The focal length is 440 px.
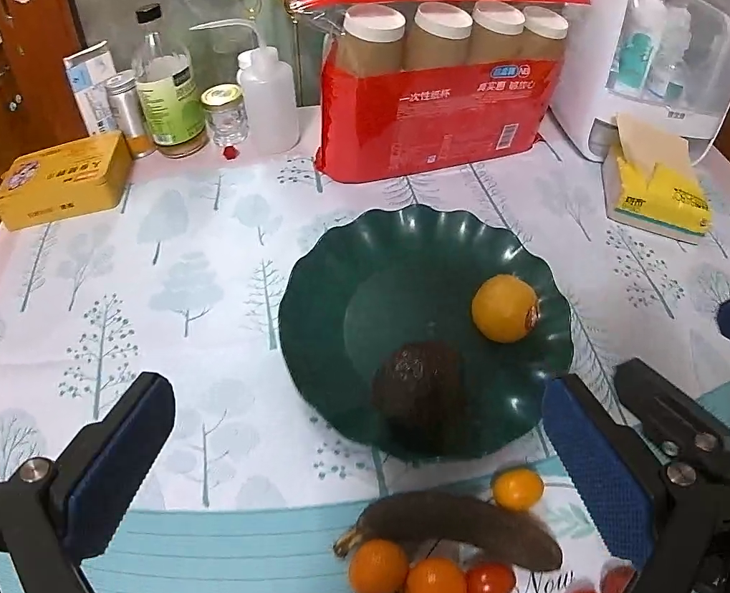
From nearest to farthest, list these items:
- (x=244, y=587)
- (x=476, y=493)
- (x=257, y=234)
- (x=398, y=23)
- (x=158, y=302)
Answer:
(x=244, y=587), (x=476, y=493), (x=398, y=23), (x=158, y=302), (x=257, y=234)

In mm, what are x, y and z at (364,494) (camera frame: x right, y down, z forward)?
(0, 141, 291)

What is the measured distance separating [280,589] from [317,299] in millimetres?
234

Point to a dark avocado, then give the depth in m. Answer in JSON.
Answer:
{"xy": [419, 394], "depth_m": 0.282}

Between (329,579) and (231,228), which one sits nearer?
(329,579)

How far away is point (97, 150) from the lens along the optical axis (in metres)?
0.45

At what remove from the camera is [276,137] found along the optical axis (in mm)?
495

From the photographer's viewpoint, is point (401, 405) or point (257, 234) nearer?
point (401, 405)

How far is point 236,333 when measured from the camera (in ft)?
1.20

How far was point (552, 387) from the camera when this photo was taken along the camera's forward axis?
4.31 inches

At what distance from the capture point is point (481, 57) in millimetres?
375

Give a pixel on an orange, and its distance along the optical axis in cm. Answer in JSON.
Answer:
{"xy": [505, 309], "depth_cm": 33.0}

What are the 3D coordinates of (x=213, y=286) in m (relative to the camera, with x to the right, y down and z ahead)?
(-0.140, -0.007, 0.394)

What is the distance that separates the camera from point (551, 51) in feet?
1.27

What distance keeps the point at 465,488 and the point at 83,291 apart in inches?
15.58

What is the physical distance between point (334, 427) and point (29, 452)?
10.70 inches

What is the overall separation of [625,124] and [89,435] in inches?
21.42

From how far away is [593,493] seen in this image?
82mm

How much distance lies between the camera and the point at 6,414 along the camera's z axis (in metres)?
0.30
